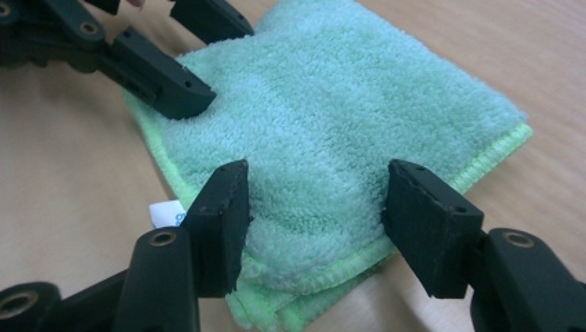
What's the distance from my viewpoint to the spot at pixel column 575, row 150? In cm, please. approximately 12.3 centimeters
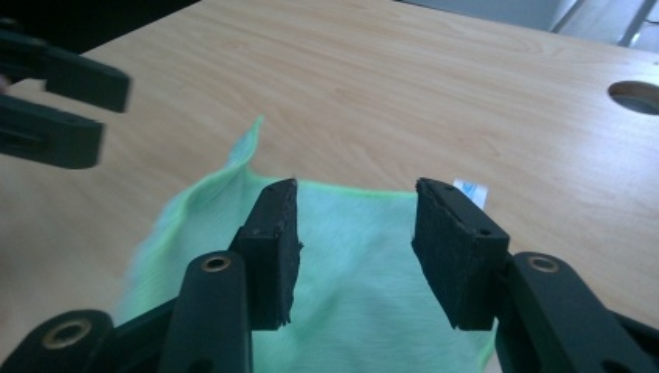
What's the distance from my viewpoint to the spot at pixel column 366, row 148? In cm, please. approximately 26.6 centimeters
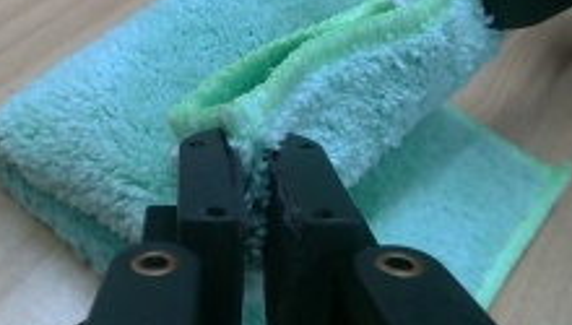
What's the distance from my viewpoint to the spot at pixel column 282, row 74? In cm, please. approximately 10.5 centimeters
